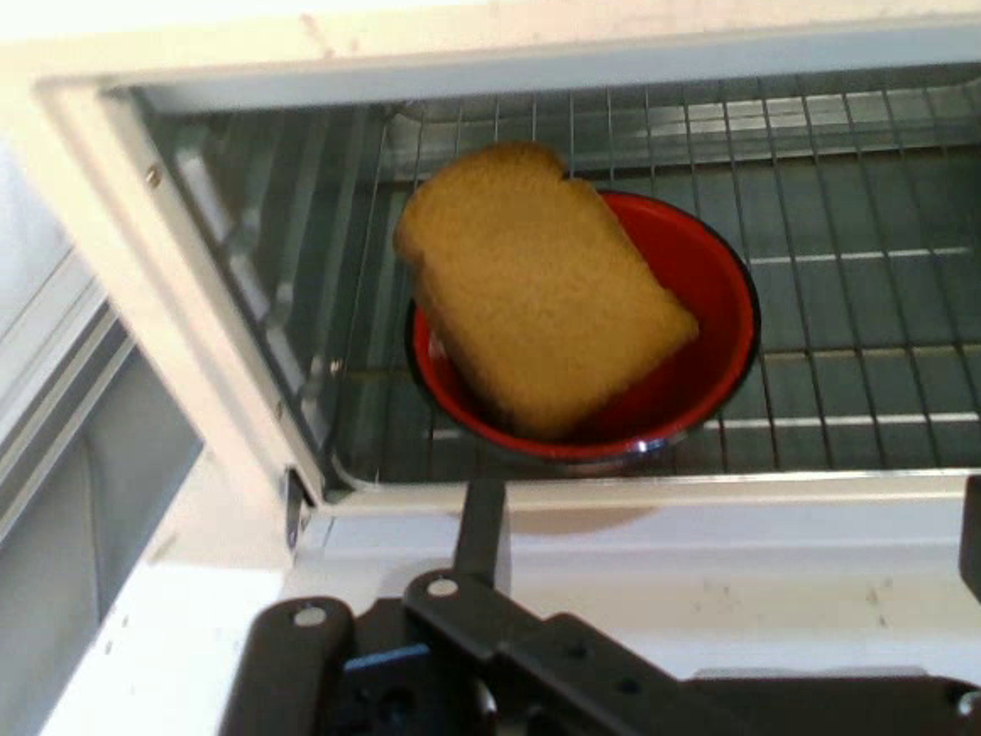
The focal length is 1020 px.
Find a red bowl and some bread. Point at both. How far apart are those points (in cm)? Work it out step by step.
Red bowl: at (689, 258), depth ≈ 47.6 cm
Bread: at (547, 308), depth ≈ 45.9 cm
Gap across the image ≈ 7.1 cm
Depth gap = 47.6 - 45.9 = 1.7 cm
Distance = sqrt(gap across the image^2 + depth gap^2) = sqrt(7.1^2 + 1.7^2) = 7.3 cm
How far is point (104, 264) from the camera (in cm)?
33.3
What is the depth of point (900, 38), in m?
0.28
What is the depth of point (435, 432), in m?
0.53
